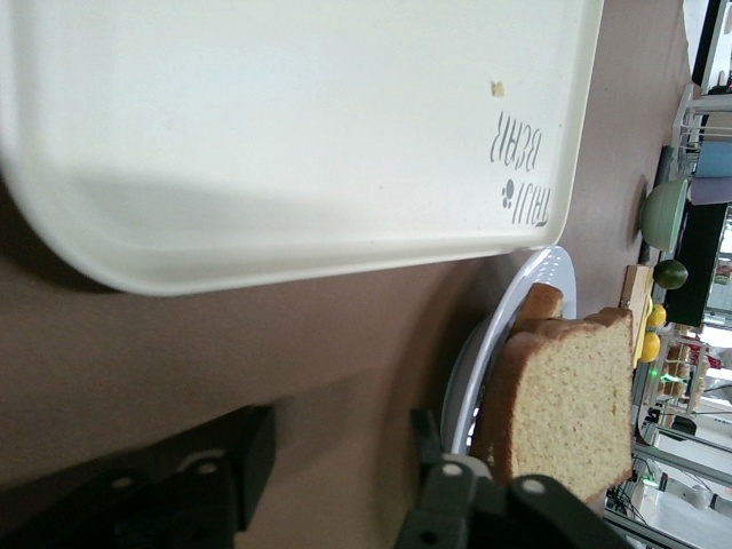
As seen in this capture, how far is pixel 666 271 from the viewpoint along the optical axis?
970 mm

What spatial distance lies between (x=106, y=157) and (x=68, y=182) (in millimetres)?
10

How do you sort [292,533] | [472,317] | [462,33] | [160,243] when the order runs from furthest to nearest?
[472,317] → [462,33] → [292,533] → [160,243]

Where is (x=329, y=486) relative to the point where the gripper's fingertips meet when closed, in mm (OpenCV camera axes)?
(-7, 29, 30)

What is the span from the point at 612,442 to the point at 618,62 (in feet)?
1.323

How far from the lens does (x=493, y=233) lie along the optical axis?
11.24 inches

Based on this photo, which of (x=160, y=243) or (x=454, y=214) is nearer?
(x=160, y=243)

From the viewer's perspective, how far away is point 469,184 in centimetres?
24.6

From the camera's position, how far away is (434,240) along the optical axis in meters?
0.226

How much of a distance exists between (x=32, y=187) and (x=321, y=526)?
0.569ft

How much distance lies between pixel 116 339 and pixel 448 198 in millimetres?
168

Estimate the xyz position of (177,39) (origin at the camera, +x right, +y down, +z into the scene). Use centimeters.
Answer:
(-4.7, -5.9, 10.8)

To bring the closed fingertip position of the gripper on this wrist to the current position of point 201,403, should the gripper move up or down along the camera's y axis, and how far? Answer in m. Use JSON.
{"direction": "up", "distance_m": 0.025}

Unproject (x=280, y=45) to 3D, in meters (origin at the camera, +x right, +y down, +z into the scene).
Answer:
(-0.026, -0.070, 0.132)

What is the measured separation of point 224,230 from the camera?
12.8 centimetres

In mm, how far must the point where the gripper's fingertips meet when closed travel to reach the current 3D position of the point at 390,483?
88

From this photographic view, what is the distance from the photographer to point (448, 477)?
4.45 inches

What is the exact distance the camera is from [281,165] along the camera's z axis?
0.461ft

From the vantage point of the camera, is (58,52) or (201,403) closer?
(58,52)

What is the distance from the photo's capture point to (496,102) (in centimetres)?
25.4

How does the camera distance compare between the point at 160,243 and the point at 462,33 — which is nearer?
the point at 160,243

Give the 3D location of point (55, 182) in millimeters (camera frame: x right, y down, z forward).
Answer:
(-66, -20, 92)

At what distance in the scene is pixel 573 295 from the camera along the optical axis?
334 mm

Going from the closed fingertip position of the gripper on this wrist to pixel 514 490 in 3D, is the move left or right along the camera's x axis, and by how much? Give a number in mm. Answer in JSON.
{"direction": "right", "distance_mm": 46}

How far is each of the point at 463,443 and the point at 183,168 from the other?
183 millimetres

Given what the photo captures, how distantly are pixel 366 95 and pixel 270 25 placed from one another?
0.047 metres

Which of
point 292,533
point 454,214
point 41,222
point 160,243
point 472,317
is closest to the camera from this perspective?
point 41,222
